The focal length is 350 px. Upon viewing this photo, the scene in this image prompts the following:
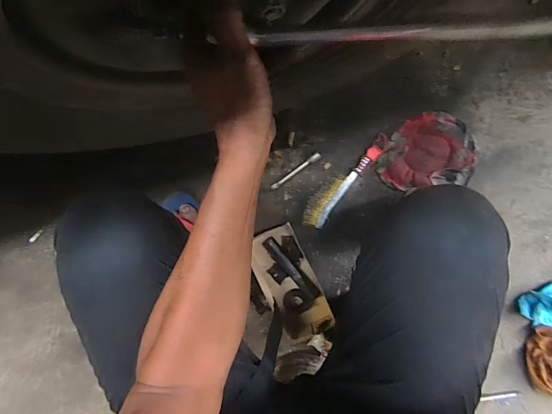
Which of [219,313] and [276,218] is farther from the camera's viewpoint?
[276,218]

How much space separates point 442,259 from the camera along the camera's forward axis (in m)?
0.33

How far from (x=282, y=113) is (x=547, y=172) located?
0.54 metres

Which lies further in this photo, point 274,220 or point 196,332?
point 274,220

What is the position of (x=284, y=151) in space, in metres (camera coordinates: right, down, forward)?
(0.019, -0.120, 0.756)

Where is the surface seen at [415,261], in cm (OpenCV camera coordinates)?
(13.7, 5.3, 34.9)

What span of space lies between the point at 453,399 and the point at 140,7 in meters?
0.48

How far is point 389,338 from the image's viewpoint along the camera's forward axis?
1.212 feet

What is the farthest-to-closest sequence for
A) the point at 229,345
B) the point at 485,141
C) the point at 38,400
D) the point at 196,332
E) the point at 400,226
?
the point at 38,400, the point at 485,141, the point at 400,226, the point at 229,345, the point at 196,332

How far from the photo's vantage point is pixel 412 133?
713 millimetres

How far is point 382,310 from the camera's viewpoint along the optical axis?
14.43 inches

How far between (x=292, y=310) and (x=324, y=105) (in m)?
0.44

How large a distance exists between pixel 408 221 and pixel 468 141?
1.485 ft

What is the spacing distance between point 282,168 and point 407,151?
257 mm

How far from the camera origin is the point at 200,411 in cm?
30.5

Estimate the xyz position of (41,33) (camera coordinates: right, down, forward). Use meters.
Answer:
(-0.217, -0.160, 0.322)

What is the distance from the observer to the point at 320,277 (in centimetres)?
75.8

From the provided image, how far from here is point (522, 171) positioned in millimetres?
708

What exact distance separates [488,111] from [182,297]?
70.1cm

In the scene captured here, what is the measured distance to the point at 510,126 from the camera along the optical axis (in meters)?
0.70

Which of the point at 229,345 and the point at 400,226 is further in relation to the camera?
the point at 400,226

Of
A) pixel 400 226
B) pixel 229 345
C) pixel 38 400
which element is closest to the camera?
pixel 229 345

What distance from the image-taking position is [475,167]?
706 millimetres
